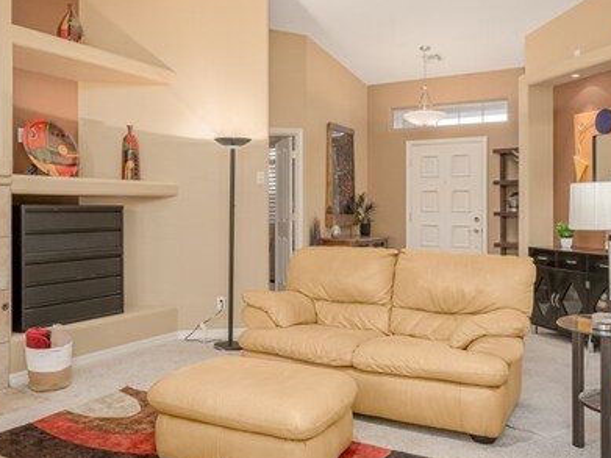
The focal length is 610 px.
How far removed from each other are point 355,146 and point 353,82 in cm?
89

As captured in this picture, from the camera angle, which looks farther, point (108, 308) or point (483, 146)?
point (483, 146)

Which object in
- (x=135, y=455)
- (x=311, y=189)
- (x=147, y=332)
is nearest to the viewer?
(x=135, y=455)

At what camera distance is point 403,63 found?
26.2 ft

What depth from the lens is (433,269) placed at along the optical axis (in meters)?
3.84

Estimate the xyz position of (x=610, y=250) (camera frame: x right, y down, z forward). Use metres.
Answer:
(1.48, 0.10, 3.13)

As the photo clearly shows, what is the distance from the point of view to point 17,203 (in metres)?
4.42

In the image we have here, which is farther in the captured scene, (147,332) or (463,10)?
(463,10)

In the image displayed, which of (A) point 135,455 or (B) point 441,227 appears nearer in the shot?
(A) point 135,455

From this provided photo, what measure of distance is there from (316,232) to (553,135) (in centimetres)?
273

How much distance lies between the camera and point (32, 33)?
3.97 m

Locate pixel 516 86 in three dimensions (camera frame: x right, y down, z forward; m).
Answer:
(2.71, -1.85, 8.03)

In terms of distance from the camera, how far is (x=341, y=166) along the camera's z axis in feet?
25.9

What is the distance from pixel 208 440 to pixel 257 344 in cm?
107

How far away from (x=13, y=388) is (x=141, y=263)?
161 cm

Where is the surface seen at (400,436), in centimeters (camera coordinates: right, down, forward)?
(48, 106, 322)

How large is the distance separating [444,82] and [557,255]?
3.56 m

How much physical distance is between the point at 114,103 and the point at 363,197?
4358 millimetres

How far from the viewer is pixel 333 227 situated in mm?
7599

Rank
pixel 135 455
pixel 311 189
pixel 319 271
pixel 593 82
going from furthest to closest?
pixel 311 189 > pixel 593 82 > pixel 319 271 > pixel 135 455

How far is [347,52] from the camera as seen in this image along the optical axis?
7626 mm

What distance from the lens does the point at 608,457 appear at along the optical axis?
2.81 meters

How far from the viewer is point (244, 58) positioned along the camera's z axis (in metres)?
5.52
